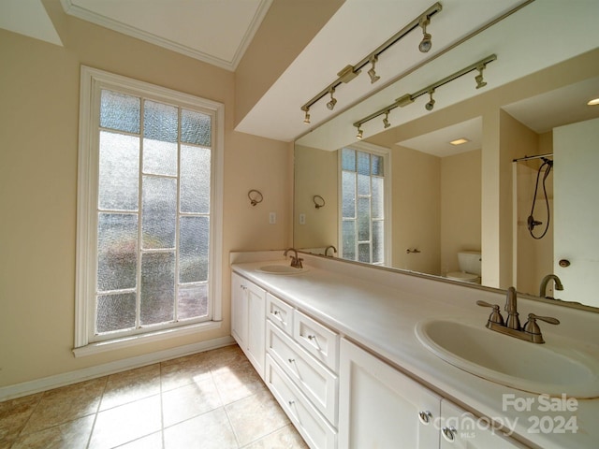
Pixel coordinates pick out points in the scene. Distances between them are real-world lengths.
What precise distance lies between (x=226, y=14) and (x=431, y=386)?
233 centimetres

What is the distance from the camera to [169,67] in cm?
190

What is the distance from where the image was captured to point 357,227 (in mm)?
1662

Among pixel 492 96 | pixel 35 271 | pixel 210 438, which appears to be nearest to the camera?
pixel 492 96

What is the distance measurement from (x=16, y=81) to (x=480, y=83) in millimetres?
2668

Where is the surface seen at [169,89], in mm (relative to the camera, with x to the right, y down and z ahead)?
(-1079, -1125, 1889)

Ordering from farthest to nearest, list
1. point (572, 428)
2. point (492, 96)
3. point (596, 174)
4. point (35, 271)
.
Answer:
1. point (35, 271)
2. point (492, 96)
3. point (596, 174)
4. point (572, 428)

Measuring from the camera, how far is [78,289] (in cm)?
159

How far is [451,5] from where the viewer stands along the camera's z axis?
0.88 m

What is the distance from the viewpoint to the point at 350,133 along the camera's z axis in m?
1.71

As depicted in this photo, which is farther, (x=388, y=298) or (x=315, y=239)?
(x=315, y=239)

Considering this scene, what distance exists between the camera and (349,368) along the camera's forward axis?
2.75ft

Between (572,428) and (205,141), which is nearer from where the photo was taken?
(572,428)

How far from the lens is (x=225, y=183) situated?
2115 millimetres

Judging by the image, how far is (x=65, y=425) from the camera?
1.27 meters

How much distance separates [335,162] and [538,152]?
1.21m

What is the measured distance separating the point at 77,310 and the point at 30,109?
1.36m

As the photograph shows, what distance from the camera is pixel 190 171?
200cm

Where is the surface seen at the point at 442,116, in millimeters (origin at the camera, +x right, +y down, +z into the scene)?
(733, -555, 1166)

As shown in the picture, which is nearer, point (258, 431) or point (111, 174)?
point (258, 431)

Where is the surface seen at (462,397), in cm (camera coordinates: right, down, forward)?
(37, 39, 51)

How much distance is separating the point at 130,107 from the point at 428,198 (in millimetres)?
2248

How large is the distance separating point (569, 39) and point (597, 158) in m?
0.48
